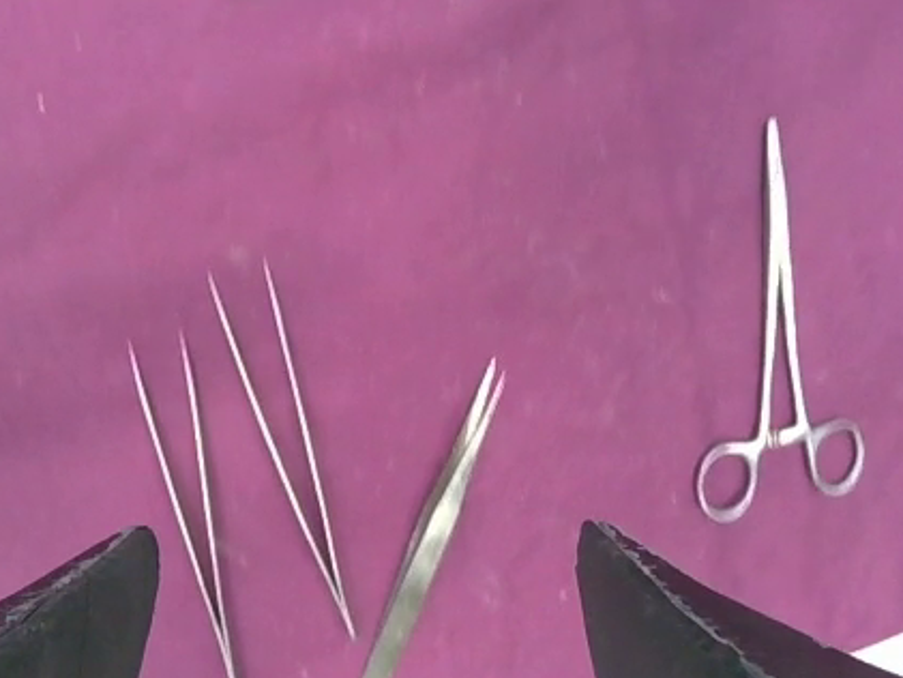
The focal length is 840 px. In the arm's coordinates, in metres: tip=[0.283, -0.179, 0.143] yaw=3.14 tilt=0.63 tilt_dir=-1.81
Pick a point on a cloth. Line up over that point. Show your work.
Cloth: at (3, 131)
Spot straight below the gripper: (316, 382)
Error right in the image ≈ -0.088 m
Error up in the image ≈ 0.076 m
Image right, in the arm's axes = (cos(yaw), sin(yaw)) = (cos(3.14), sin(3.14)) = (-1.000, 0.002)
Image up, in the arm's axes = (-sin(yaw), cos(yaw)) = (-0.002, -1.000)
Move = error right × image right + error up × image up = -0.088 × (-1.000, 0.002) + 0.076 × (-0.002, -1.000) = (0.088, -0.076) m
Target = tip + move = (0.283, -0.179) + (0.088, -0.076) = (0.371, -0.255) m
Length of the move = √(0.088² + (-0.076)²) = 0.116 m
Lined up to begin with (within 0.02 m)? 0.116 ≥ 0.02, so no
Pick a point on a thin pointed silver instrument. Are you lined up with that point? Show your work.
Thin pointed silver instrument: at (213, 593)
Spot straight below the gripper: (316, 382)
Error right in the image ≈ -0.036 m
Error up in the image ≈ -0.071 m
Image right, in the arm's axes = (cos(yaw), sin(yaw)) = (cos(3.14), sin(3.14)) = (-1.000, 0.002)
Image up, in the arm's axes = (-sin(yaw), cos(yaw)) = (-0.002, -1.000)
Move = error right × image right + error up × image up = -0.036 × (-1.000, 0.002) + (-0.071) × (-0.002, -1.000) = (0.036, 0.071) m
Target = tip + move = (0.283, -0.179) + (0.036, 0.071) = (0.319, -0.108) m
Length of the move = √(0.036² + 0.071²) = 0.080 m
Lined up (within 0.02 m)? 0.080 ≥ 0.02, so no
